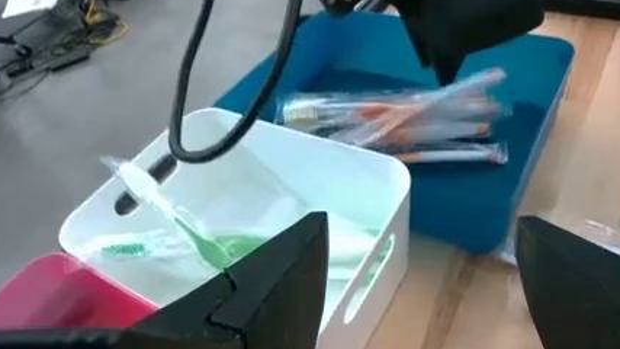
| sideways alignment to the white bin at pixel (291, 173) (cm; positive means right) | -7.6 |
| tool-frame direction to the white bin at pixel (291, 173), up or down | down |
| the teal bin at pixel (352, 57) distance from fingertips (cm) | 41.3 |
